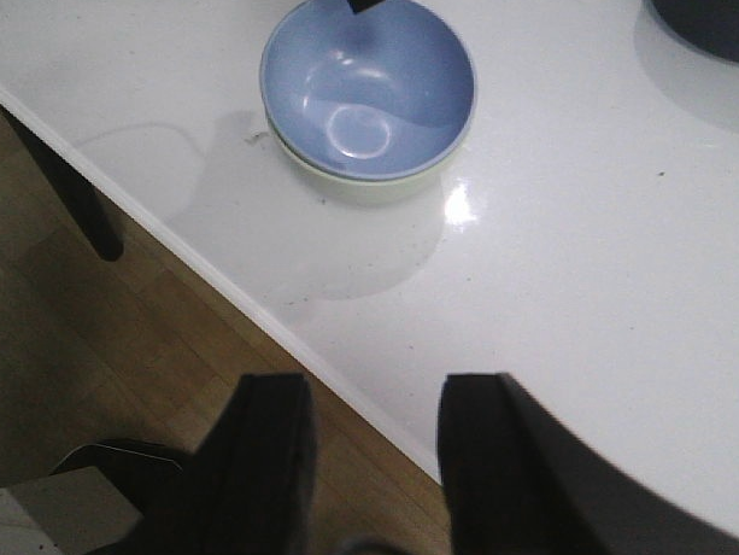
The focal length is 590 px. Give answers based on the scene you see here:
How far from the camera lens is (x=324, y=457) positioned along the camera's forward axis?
1.072 meters

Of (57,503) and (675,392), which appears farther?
(57,503)

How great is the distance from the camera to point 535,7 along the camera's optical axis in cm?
50.2

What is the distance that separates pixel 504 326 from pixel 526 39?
25.6 centimetres

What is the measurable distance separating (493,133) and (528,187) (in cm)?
5.2

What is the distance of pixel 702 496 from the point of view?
33.5cm

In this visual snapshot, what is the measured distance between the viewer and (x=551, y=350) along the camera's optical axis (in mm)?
369

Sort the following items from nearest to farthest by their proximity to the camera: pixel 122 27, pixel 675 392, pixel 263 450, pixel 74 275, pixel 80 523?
pixel 263 450, pixel 675 392, pixel 122 27, pixel 80 523, pixel 74 275

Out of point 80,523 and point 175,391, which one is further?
point 175,391

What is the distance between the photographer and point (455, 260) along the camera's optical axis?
395mm

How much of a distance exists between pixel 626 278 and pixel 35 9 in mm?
503

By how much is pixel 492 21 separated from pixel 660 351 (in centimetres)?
29.7

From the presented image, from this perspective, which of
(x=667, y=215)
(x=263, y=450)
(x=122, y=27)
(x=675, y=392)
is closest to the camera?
(x=263, y=450)

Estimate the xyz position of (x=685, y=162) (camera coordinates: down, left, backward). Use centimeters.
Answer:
(-8.4, -22.9, -43.5)

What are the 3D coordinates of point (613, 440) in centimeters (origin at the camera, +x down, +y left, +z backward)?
(9.3, -13.9, -34.7)

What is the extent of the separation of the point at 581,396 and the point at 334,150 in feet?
0.737

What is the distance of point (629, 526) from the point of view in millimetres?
70

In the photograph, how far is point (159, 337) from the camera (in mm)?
1147

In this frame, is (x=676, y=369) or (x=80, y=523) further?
(x=80, y=523)

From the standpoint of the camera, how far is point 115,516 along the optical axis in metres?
0.795

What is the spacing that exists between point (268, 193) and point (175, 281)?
849mm

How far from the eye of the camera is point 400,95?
0.420 meters

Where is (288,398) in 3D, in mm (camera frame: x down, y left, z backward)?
(20, 13, -99)
